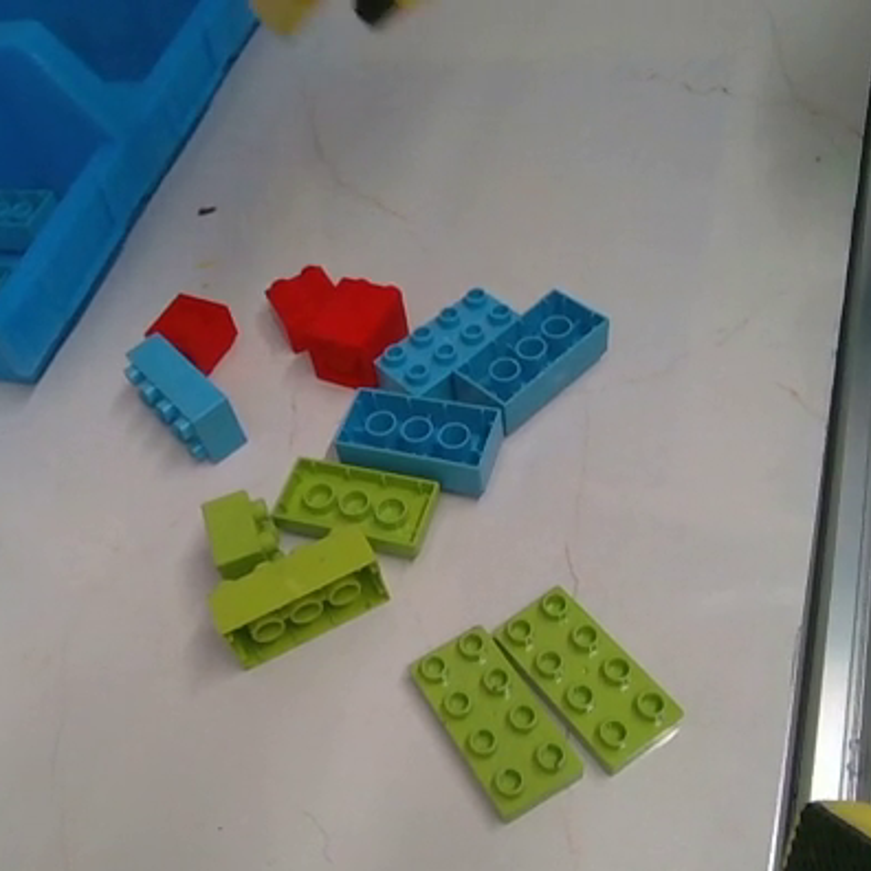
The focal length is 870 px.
Query: In image coordinates, must the small blue brick @ (183, 397) move up or down to reach the lime green bar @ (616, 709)?
Result: down
Query: Name the horizontal side of the gripper, as seen in the picture, where the lime green bar is.
Result: right
Query: In this image, would the lime green bar be right or left of the small blue brick @ (183, 397)?
Result: right
Query: Does a forward move of 8cm take the gripper's fingertips past the lime green bar?
Result: no
